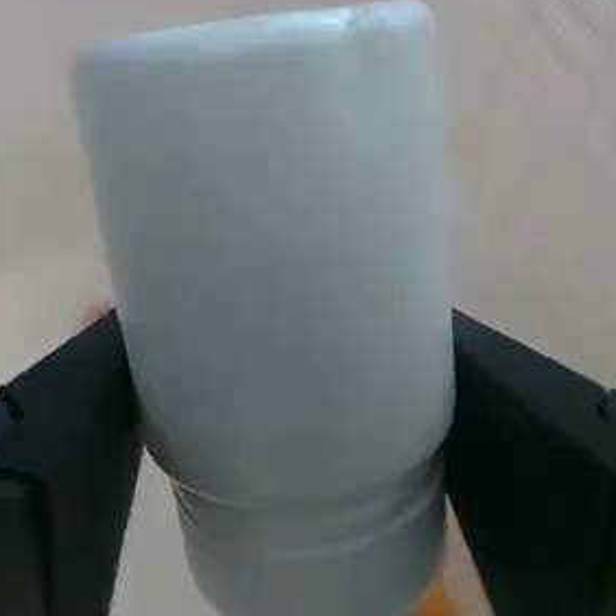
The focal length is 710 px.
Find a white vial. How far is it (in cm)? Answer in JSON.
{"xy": [276, 245], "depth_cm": 7.4}
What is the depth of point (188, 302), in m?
0.078
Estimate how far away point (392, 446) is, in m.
0.082
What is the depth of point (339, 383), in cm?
7.8
